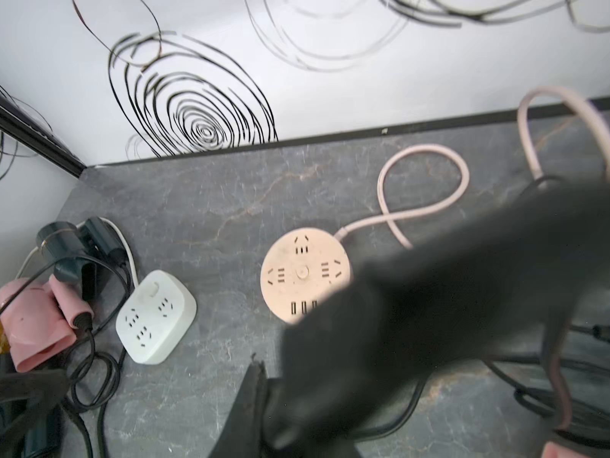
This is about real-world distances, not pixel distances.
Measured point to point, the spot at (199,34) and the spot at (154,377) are 17.3 inches apart.
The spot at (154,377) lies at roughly 12.7 inches from the camera.
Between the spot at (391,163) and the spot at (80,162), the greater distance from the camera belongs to the spot at (80,162).
